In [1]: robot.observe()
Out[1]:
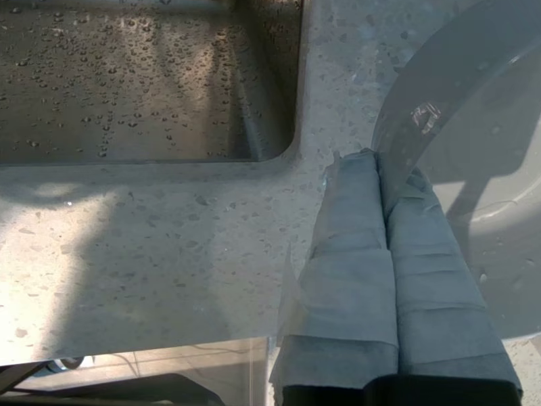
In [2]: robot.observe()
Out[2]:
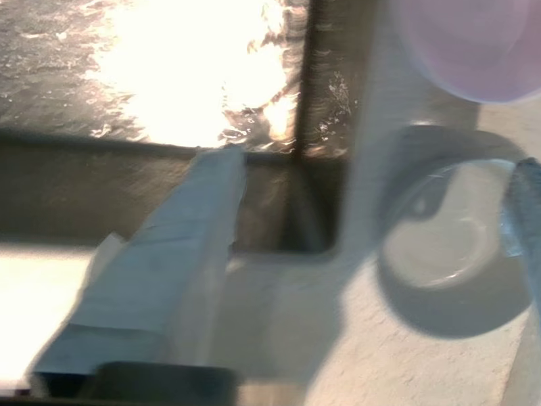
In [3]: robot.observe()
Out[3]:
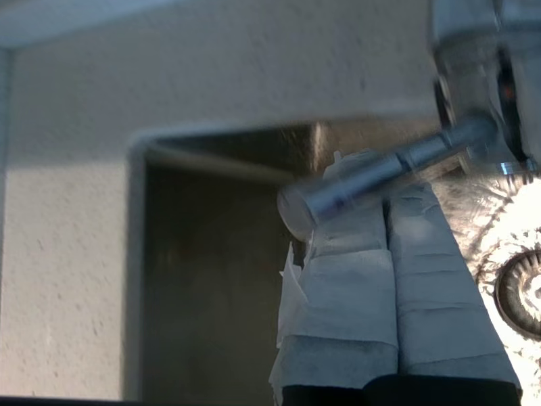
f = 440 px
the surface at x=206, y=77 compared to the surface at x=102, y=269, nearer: the surface at x=206, y=77
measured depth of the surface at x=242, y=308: 403 mm
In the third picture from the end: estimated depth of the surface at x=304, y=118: 179 mm
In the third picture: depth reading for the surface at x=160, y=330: 329 mm
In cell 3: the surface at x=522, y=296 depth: 357 mm
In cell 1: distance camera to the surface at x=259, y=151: 194 mm
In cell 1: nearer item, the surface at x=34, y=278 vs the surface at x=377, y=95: the surface at x=377, y=95
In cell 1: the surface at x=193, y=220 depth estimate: 201 mm
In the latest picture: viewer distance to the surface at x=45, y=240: 345 mm
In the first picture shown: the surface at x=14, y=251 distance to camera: 198 mm
